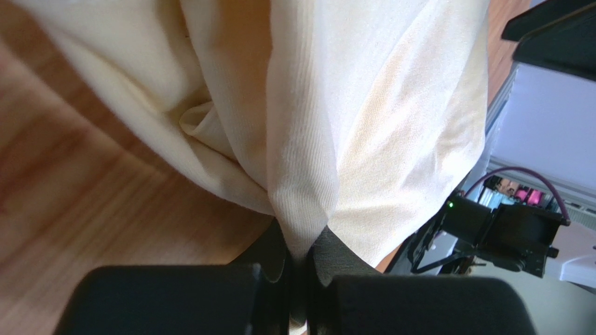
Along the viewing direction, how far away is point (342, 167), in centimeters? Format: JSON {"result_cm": 14.7}
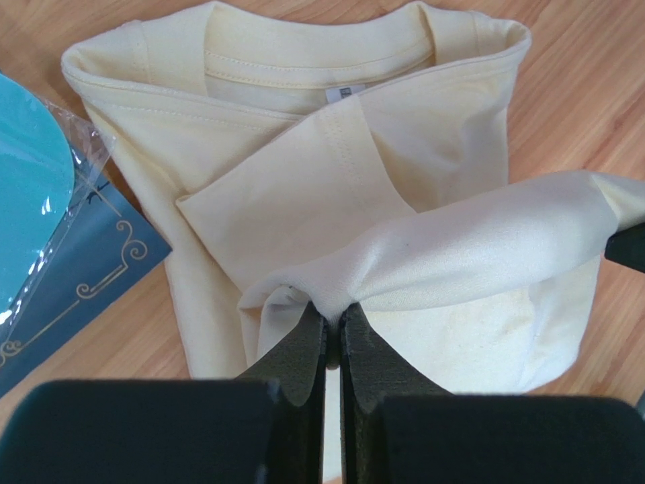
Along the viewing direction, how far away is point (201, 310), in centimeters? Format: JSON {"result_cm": 20.9}
